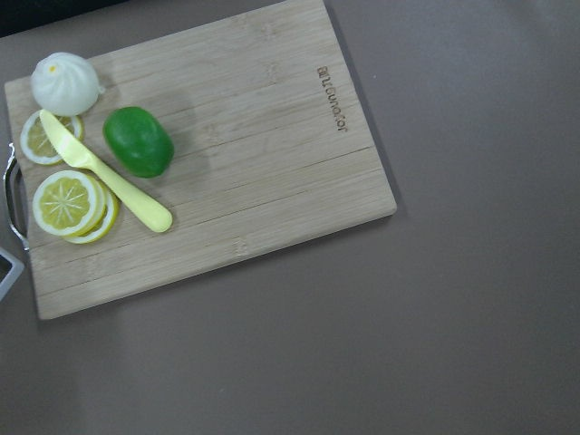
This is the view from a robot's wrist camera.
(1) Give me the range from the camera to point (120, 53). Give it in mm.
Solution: 428 mm.
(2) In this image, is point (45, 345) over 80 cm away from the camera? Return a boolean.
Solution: False
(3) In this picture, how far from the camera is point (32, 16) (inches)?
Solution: 17.5 in.
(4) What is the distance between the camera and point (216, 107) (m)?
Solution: 0.412 m.
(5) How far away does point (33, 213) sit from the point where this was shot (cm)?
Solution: 37.5 cm.
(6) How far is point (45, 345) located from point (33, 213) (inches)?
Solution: 4.7 in.
